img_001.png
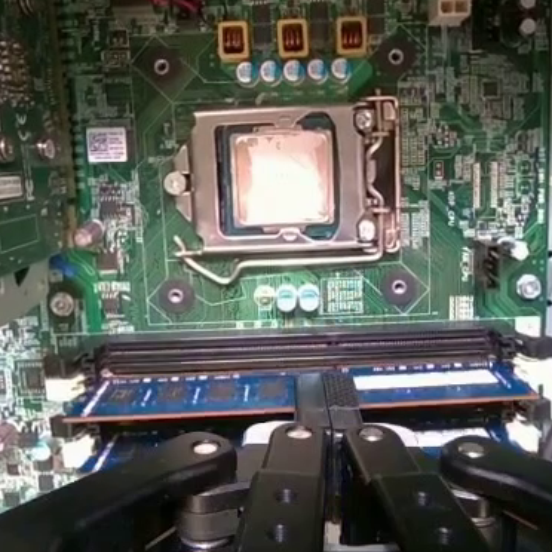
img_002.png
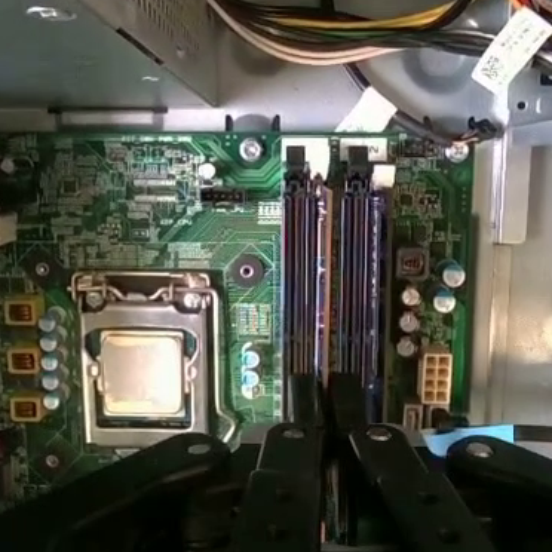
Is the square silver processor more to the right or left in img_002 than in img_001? Left
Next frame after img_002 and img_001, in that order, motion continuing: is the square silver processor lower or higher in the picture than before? Higher
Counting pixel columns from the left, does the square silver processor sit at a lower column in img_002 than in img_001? Yes
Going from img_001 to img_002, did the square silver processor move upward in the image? No
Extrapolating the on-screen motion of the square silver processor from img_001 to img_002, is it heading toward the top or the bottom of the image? The bottom
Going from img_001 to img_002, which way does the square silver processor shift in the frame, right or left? Left
